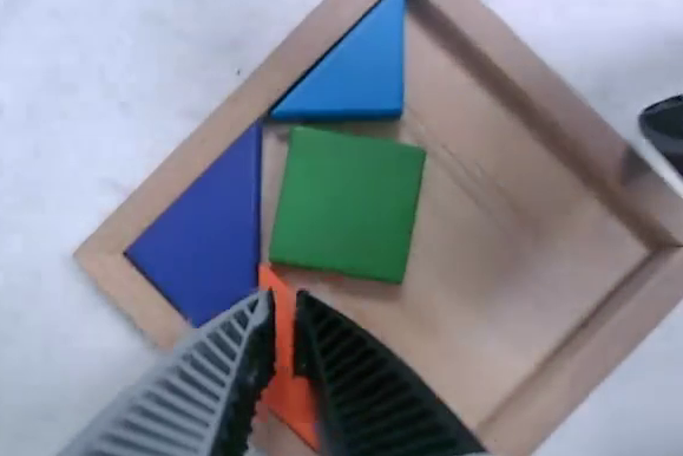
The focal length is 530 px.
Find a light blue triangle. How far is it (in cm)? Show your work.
Location: (355, 65)
Opposite edges: (334, 47), (400, 114)
Span in pixels = sqrt((400 - 334)^2 + (114 - 47)^2) = 94 px
True span ≈ 2.6 cm
Depth = focal length * true span / span in pixels = 530 * 2.6 / 94 = 14.7 cm
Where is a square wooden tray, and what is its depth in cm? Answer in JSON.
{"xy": [518, 251], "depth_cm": 14.9}
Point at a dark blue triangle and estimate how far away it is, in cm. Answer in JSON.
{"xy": [205, 234], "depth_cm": 14.4}
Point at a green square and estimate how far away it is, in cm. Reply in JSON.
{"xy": [348, 202], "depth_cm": 14.4}
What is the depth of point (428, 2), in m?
0.15
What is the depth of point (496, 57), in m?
0.15
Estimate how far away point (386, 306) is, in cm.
14.9
